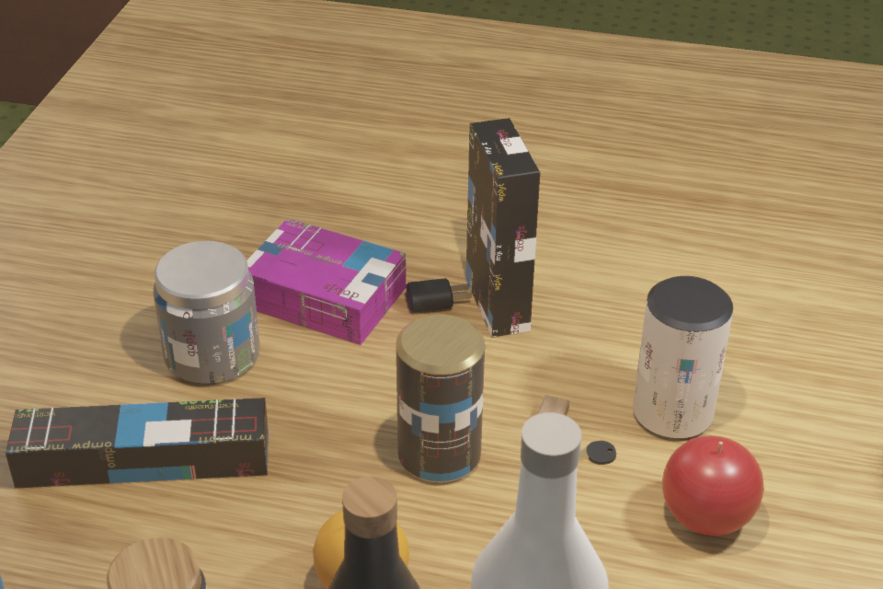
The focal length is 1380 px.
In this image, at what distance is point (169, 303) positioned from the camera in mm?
1115

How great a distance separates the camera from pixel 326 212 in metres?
1.353

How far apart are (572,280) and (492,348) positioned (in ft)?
0.401

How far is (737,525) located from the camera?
3.302ft

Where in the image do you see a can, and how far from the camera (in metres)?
[682,356], 1.054 metres

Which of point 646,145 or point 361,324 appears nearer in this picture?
point 361,324

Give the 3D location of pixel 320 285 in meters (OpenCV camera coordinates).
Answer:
(-0.105, -0.008, 1.198)

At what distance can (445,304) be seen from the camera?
4.030ft

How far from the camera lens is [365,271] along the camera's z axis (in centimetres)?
121.5

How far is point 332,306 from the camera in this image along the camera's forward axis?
3.893ft

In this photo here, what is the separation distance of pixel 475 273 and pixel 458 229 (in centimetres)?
11.4

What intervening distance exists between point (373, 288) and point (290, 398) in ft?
0.403

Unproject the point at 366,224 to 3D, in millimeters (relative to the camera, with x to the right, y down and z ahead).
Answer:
(-73, -68, 1338)

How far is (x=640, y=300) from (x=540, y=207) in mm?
165

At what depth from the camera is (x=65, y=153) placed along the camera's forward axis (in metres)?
1.430

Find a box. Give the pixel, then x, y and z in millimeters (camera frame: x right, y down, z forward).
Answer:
[138,443], at (-230, 113, 1051)

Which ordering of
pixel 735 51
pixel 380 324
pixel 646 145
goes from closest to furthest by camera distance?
pixel 380 324
pixel 646 145
pixel 735 51

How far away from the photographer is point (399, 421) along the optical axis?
1.059 meters

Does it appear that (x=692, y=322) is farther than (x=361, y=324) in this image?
No
